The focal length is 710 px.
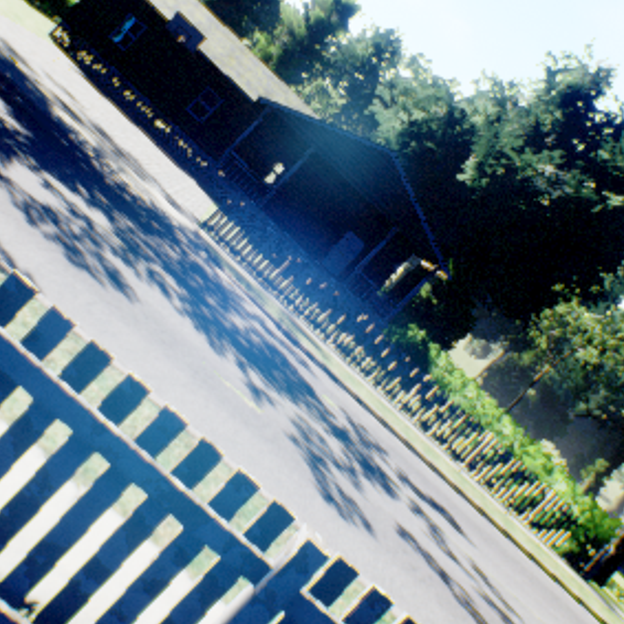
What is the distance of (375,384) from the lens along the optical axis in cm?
1981

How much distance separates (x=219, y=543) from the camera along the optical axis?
9.69ft

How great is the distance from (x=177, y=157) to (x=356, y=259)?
1014 cm

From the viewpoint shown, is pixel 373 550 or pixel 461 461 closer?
pixel 373 550

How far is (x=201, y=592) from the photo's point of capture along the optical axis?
9.97ft

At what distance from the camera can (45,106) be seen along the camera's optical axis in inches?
580

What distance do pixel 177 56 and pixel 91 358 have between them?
32.7 m

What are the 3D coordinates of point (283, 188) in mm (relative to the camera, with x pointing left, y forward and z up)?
(1469, 34331, 6278)

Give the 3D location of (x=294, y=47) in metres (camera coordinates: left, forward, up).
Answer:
(1.87, 68.14, 26.99)

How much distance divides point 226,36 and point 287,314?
23753mm

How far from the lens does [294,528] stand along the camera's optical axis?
21.9 feet

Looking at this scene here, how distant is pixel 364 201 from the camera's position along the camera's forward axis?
31.7m

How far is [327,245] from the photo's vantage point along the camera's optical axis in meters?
35.2

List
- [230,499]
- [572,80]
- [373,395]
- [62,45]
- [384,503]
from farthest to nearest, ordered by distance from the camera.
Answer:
1. [572,80]
2. [62,45]
3. [373,395]
4. [384,503]
5. [230,499]

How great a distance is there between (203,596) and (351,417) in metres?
10.9

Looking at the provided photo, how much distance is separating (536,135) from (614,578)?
91.2 ft

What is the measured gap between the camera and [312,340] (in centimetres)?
1731

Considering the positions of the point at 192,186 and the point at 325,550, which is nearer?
the point at 325,550

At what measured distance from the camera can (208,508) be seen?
2.94 metres

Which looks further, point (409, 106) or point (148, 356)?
point (409, 106)

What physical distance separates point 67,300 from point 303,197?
28.2 m

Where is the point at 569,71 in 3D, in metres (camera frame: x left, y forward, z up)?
(-16.83, 44.54, 15.89)

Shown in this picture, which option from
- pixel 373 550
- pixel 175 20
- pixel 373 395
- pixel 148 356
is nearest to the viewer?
pixel 148 356
